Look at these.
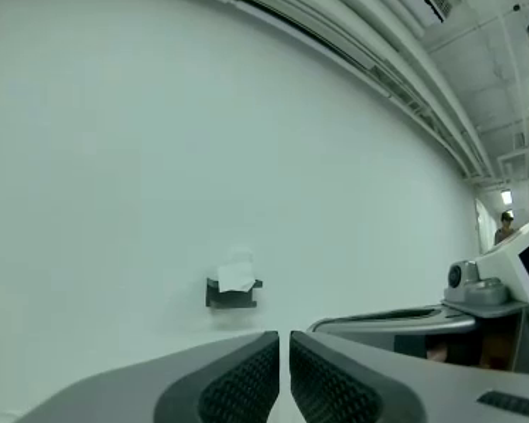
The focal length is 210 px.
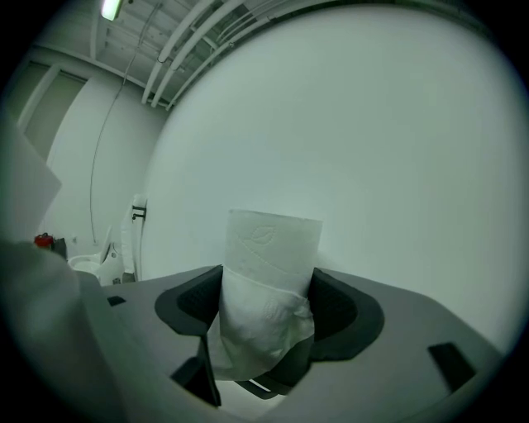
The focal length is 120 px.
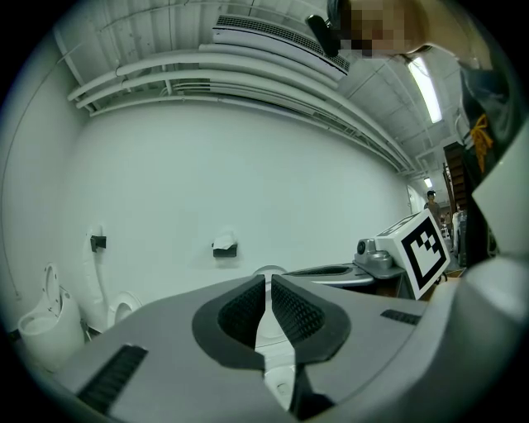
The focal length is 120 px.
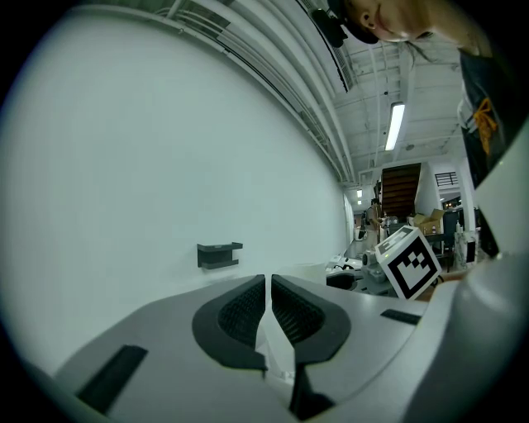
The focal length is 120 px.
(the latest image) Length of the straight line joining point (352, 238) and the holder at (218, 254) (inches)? 238.1
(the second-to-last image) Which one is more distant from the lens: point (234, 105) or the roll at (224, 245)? point (234, 105)
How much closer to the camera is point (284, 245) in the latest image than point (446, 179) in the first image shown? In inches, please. 47.9
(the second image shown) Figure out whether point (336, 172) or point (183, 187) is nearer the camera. point (336, 172)
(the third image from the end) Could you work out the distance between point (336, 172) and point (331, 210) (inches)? 2.0
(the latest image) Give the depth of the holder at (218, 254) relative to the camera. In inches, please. 20.5
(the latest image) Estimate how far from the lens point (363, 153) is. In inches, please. 96.7
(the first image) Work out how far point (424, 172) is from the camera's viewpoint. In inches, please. 71.7
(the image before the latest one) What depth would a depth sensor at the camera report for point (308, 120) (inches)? 50.7
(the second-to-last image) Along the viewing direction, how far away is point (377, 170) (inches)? 73.0
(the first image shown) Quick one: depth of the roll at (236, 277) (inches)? 26.4
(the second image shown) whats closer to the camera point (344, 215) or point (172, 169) point (344, 215)
